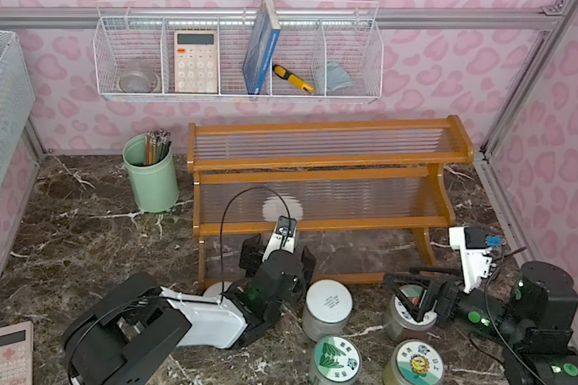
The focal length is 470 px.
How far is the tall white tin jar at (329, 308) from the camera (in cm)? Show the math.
Actual size ≈ 10.0 cm
Edge pixels: (329, 280), (329, 336)
Apparent size = 336 - 280 = 56 px
Distance = focal length · actual size / apparent size = 470 · 10.0 / 56 = 83.9 cm
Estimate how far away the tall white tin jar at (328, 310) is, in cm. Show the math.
Actual size ≈ 8.2 cm
Edge pixels: (305, 310), (351, 310)
Apparent size = 351 - 305 = 46 px
Distance = focal length · actual size / apparent size = 470 · 8.2 / 46 = 83.8 cm
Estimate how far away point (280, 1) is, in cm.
96.8
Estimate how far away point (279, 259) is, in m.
0.738
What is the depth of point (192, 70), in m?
0.964
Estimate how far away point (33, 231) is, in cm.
108.2
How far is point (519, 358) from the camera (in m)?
0.566
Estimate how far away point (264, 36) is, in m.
0.872
